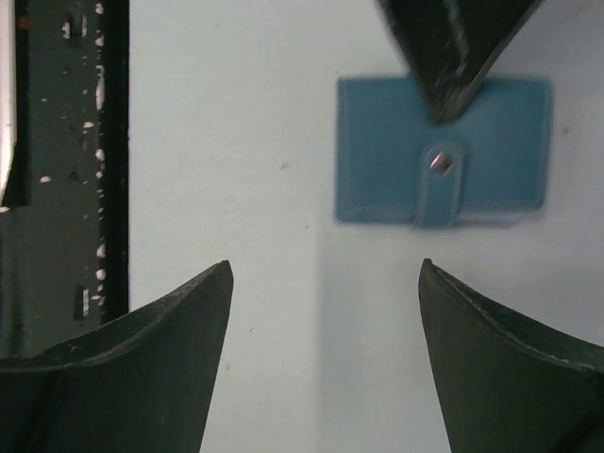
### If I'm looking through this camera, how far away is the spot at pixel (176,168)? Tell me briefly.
9.2 inches, roughly.

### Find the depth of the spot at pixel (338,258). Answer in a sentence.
I'd estimate 9.1 inches.

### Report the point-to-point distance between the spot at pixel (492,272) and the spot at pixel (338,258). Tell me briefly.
Roughly 3.5 inches.

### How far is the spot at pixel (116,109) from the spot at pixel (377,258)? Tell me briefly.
Close to 6.7 inches.

